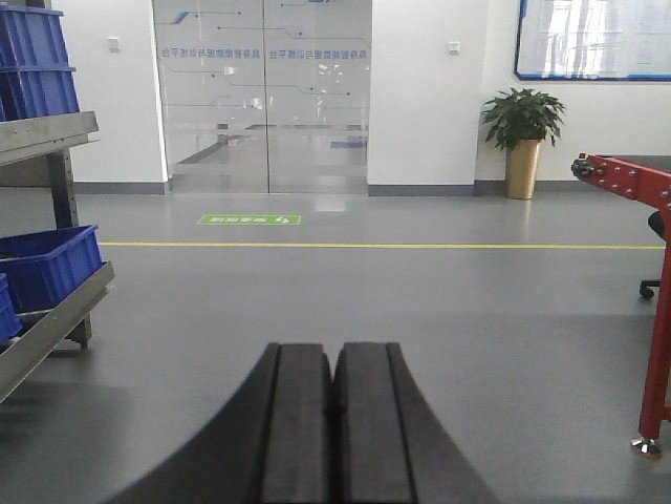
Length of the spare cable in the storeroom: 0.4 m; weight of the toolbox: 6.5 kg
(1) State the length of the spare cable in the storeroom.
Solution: 0.4 m
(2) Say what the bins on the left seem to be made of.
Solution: They seem to be made of plastic.
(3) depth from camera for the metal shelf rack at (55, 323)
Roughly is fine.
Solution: 1.5 m
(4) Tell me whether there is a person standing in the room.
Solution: No, nobody is standing in the room.
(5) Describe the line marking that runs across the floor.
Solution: A thin, straight yellow stripe runs across the grey floor.
